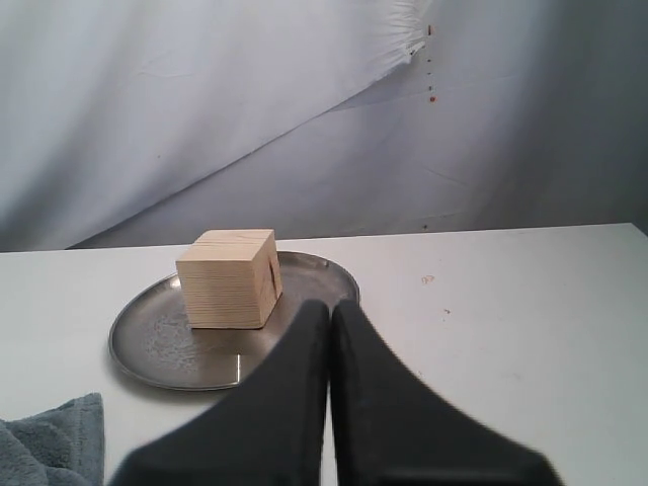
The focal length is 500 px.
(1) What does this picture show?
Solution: A wooden block sits on a round dark metallic plate on a white table, with a grey-blue cloth at the lower left, a pale sheet behind and dark gripper fingers in front.
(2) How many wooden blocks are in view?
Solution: There is one wooden block.
(3) Not the pixel distance, the real one: how far is the plate @ (152,338) from the towel @ (50,444)?
Solution: 18.5 centimetres
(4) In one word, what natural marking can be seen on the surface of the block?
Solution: Grain
(5) Tell me the distance between the camera and the plate @ (152,338).
Solution: 51.2 centimetres
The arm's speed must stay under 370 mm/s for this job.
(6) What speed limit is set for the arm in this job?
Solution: 370 mm/s
(7) which of the wooden cube @ (230,278) and the spot at (508,248) does the camera see from farther away
Solution: the spot at (508,248)
(8) I'd like the distance from the camera to the towel @ (50,444).
Solution: 32.8 centimetres
